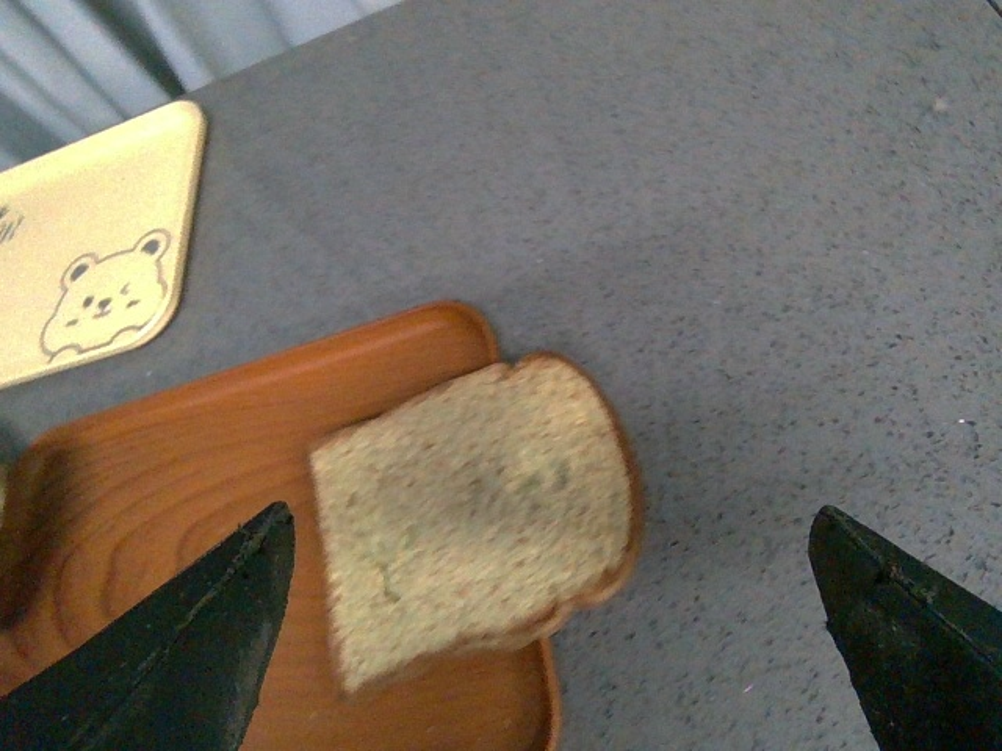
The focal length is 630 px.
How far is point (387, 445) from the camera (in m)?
0.28
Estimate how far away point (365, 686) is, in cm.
25.3
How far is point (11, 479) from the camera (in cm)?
37.0
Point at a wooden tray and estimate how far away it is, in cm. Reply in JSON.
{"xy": [122, 493], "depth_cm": 34.7}
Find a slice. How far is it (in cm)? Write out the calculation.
Position in the image: (478, 507)
Edge pixels: (437, 389), (507, 647)
Size in the image = √((507 − 437)² + (647 − 389)²) = 267 px
Physical size ≈ 11.3 cm
Depth = focal length × physical size ÷ size in the image = 630 × 11.3 ÷ 267 = 26.7 cm
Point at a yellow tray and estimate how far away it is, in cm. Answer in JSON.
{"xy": [96, 215], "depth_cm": 47.6}
